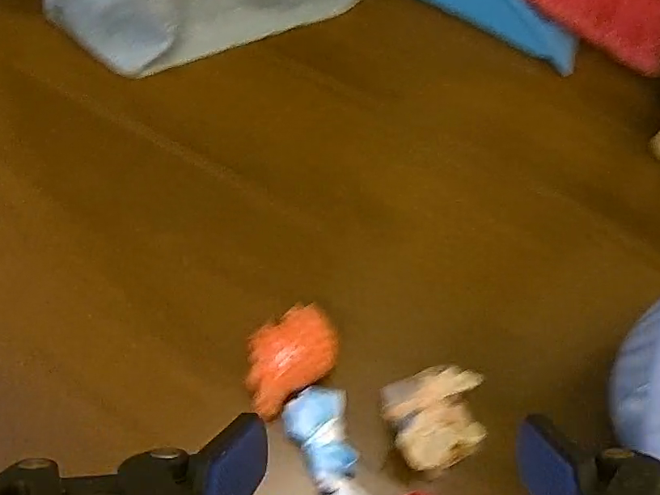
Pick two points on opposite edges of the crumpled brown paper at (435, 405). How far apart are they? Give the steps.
True span ≈ 6.6 cm
Endpoints: (421, 370), (458, 462)
Span in the image = √((458 - 421)² + (462 - 370)²) = 99 px
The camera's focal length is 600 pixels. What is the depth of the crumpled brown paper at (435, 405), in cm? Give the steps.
Depth = focal length × true span / span in the image = 600 × 6.6 / 99 = 40.0 cm
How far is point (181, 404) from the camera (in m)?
0.388
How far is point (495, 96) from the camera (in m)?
0.578
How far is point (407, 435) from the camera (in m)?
0.373
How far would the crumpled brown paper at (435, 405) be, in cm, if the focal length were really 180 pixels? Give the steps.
Depth = focal length × true span / span in the image = 180 × 6.6 / 99 = 12.0 cm
